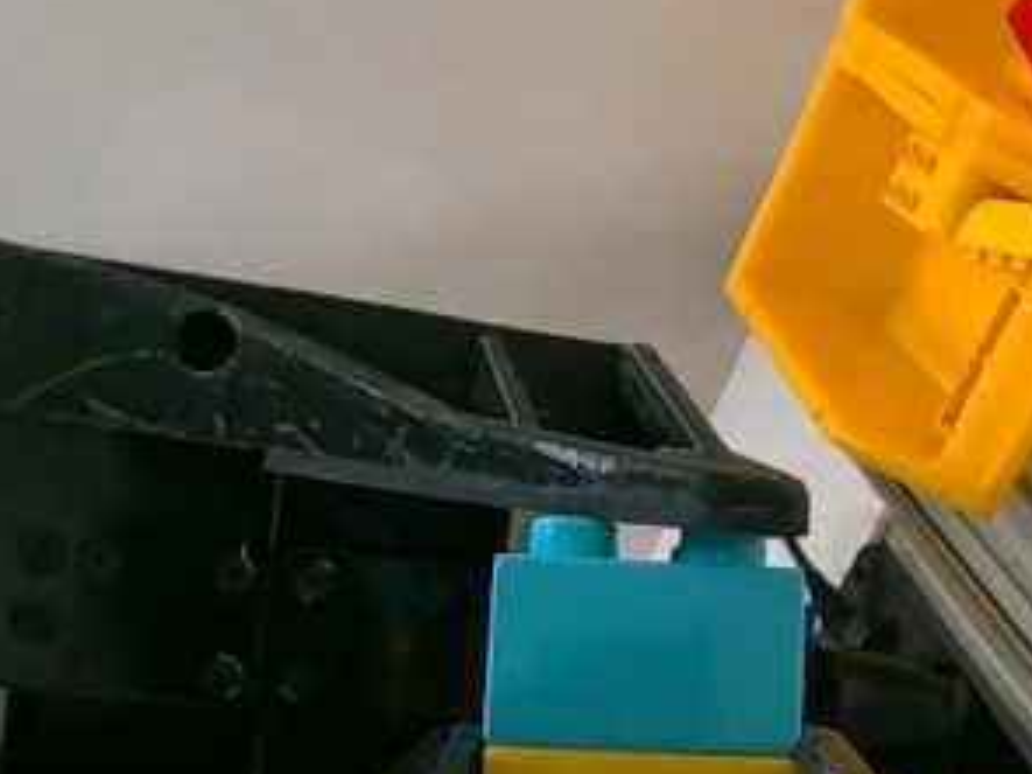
1. A curtain drawn sideways across the camera's view hides the small yellow plastic brick at (1005,229) sooner than the teal lego at (634,656). Was it drawn from the left or right?
Right
2. To make the small yellow plastic brick at (1005,229) as far from the camera as the teal lego at (634,656), which way would the small yellow plastic brick at (1005,229) need to move, toward the camera or away from the camera?
Toward the camera
3. Is the sign of range_to(the teal lego at (634,656)) minus range_to(the small yellow plastic brick at (1005,229)) positive or negative?
Negative
4. If the small yellow plastic brick at (1005,229) were nudged slightly to the right in the image, would the gap between it and the teal lego at (634,656) in the photo shrink?
No
